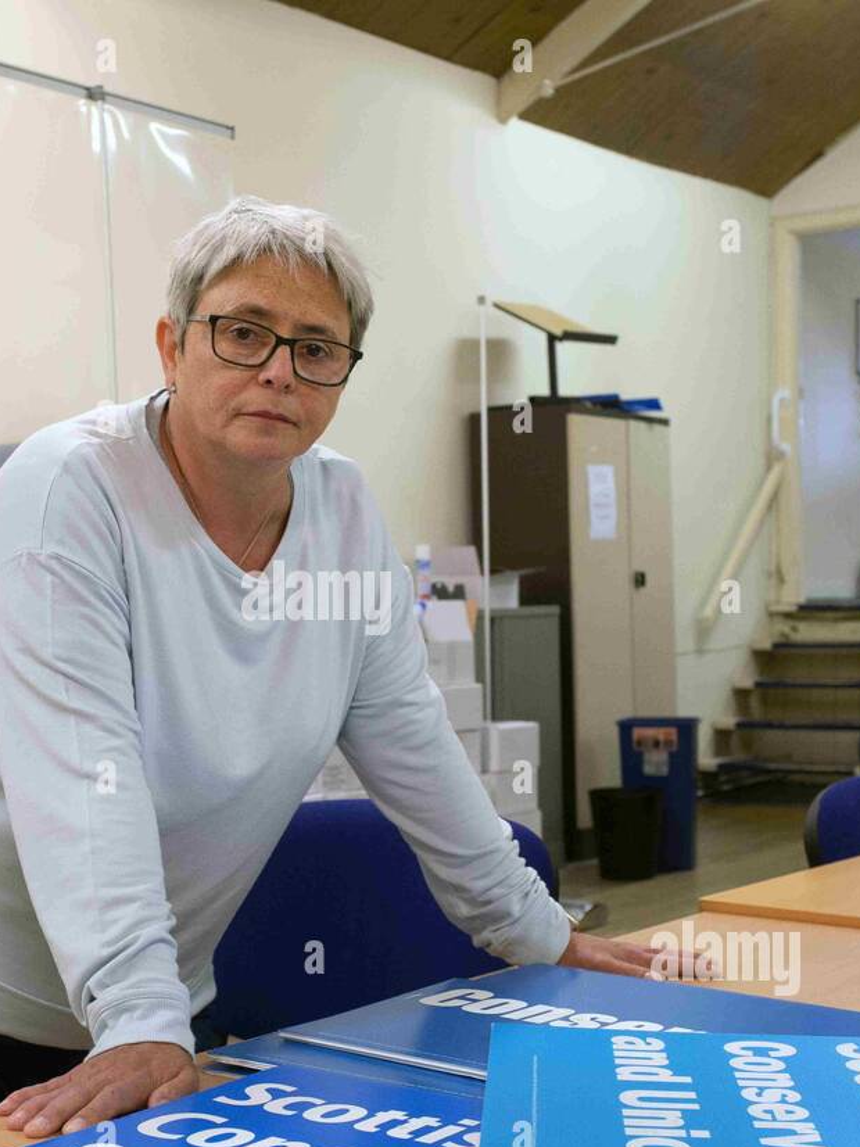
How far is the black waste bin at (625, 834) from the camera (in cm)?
650.4
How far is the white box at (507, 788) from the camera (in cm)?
597.7
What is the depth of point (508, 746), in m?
6.145
